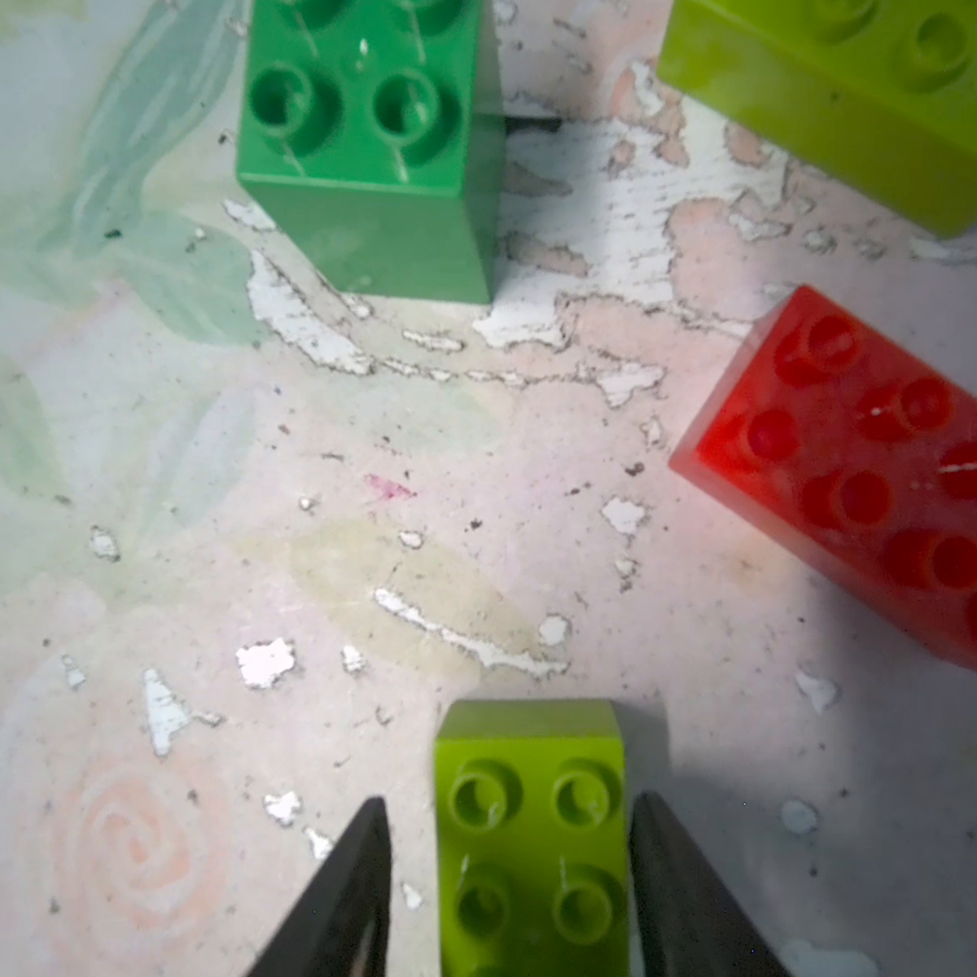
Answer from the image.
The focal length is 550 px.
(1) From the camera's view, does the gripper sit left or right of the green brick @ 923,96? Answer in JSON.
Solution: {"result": "left"}
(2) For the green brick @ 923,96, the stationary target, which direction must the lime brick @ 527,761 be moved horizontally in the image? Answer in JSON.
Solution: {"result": "right"}
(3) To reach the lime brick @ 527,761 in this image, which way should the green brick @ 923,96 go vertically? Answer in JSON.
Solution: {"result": "down"}
